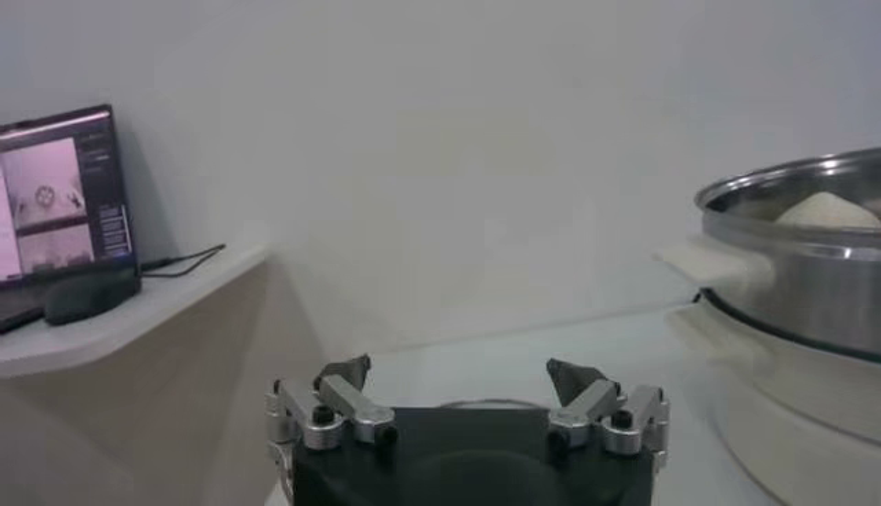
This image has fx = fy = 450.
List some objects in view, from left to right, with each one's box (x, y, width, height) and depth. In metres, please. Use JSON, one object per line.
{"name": "black laptop", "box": [0, 106, 138, 227], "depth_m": 0.675}
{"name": "black computer mouse", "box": [44, 270, 98, 56], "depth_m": 0.466}

